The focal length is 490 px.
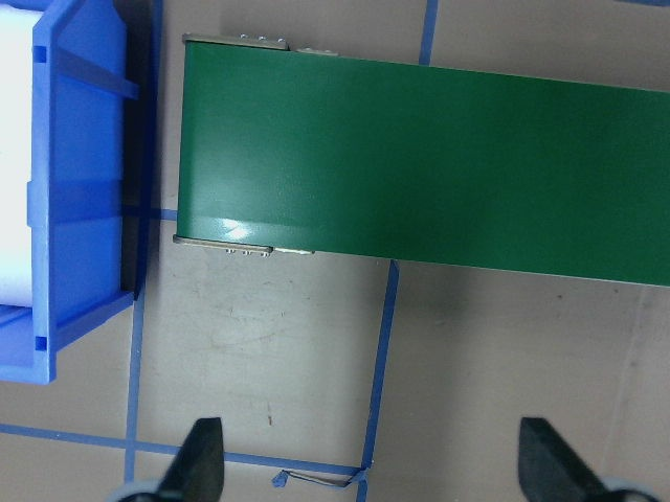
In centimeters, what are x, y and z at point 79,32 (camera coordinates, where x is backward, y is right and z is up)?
(-34.0, -18.2, 15.5)

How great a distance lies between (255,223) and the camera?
38.7cm

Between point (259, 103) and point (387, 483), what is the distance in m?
0.388

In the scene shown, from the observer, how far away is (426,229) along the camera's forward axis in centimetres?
38.6

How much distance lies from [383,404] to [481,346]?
11.1cm

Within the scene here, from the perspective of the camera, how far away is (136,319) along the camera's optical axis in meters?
0.471

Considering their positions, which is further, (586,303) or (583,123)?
(586,303)

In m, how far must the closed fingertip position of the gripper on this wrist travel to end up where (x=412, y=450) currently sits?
0.363

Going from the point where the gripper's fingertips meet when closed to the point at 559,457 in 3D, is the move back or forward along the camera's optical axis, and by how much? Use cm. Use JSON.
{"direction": "back", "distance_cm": 4.0}

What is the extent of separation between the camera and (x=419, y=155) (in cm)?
37.9

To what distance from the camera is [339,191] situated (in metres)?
0.384

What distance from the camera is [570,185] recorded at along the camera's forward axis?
0.382 meters

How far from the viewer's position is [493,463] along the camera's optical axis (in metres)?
0.490

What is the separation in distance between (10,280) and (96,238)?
0.096 m

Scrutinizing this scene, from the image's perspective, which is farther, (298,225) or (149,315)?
(149,315)

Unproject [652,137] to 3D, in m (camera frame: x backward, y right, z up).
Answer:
(-0.377, 0.245, 0.090)

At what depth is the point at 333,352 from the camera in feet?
1.557

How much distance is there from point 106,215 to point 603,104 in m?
0.416

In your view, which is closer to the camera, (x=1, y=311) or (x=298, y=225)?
(x=298, y=225)

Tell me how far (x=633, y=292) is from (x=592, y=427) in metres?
0.141

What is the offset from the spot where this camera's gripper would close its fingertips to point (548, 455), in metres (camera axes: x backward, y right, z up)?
(0.035, 0.042, 0.005)

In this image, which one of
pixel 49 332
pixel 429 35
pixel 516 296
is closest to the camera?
pixel 49 332

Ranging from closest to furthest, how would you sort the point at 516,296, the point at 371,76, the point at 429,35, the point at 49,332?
the point at 49,332
the point at 371,76
the point at 429,35
the point at 516,296

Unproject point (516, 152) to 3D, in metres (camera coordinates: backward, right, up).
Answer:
(-0.379, 0.139, 0.079)

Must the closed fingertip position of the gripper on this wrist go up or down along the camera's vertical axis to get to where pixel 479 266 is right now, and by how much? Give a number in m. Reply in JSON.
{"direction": "up", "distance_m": 0.047}

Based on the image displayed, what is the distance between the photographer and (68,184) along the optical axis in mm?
352

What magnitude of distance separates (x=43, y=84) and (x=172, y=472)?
0.289m
